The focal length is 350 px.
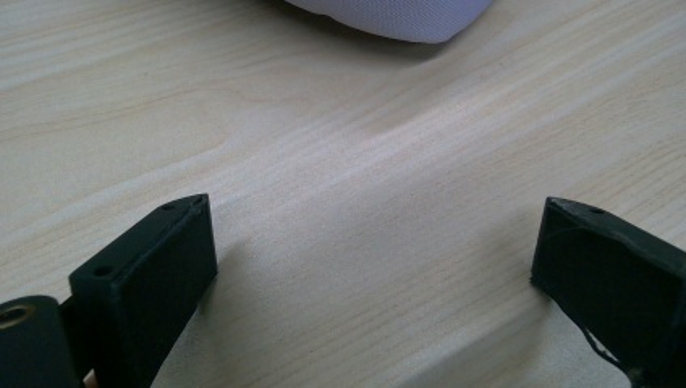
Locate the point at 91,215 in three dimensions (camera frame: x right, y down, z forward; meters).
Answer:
(-0.079, 0.007, 0.109)

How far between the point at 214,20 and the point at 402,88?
86 millimetres

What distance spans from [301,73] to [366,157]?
4.5 centimetres

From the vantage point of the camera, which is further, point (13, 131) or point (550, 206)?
point (13, 131)

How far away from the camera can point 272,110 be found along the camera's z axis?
12.8 centimetres

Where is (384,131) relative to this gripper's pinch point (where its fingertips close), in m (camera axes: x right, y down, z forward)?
(0.005, -0.029, 0.010)

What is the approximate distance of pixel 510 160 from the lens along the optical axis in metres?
0.118

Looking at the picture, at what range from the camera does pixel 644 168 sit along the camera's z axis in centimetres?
11.6

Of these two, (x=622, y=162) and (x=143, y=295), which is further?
(x=622, y=162)

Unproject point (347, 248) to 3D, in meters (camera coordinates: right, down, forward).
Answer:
(0.001, 0.016, 0.105)

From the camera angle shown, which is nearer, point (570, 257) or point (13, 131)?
point (570, 257)

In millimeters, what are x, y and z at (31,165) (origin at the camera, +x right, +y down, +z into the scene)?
(-105, -10, 118)

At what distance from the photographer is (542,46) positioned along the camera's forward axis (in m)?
0.142

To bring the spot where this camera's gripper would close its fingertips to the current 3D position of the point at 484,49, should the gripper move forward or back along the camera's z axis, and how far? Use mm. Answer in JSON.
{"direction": "forward", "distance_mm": 28}

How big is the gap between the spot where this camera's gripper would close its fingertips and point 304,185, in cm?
2.4

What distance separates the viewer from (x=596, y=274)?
0.071 meters

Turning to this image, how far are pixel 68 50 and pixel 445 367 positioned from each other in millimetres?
180

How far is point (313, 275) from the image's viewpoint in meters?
0.101

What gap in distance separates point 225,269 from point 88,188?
0.056 meters

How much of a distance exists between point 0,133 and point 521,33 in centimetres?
20.2

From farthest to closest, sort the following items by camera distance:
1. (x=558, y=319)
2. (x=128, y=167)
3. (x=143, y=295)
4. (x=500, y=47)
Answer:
1. (x=500, y=47)
2. (x=128, y=167)
3. (x=558, y=319)
4. (x=143, y=295)

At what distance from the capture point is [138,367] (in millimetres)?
61

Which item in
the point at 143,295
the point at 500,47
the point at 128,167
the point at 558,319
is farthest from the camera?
the point at 500,47

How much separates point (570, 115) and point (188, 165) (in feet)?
0.445

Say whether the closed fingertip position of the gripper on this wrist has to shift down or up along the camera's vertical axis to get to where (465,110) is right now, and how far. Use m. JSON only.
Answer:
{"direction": "up", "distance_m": 0.038}

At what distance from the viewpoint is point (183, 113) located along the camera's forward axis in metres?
0.127

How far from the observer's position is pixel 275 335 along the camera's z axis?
0.308 ft
